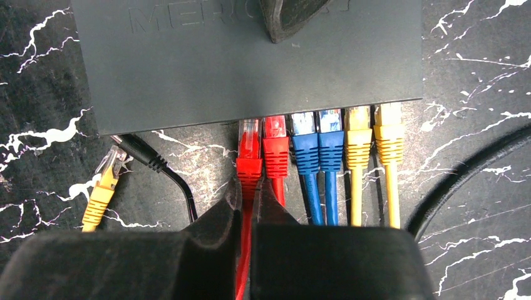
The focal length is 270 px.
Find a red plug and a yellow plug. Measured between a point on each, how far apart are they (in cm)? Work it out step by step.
Red plug: pixel (275, 139), depth ≈ 14.0 cm
Yellow plug: pixel (358, 115), depth ≈ 14.1 cm
Difference across the image ≈ 4.5 cm
Depth difference = 14.1 - 14.0 = 0.1 cm
Straight-line distance = √(difference across the image² + depth difference²) = √(4.5² + 0.1²) = 4.5 cm
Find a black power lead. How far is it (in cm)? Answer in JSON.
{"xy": [137, 148], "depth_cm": 14.9}
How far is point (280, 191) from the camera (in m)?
0.15
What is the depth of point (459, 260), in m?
0.17
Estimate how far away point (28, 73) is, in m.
0.15
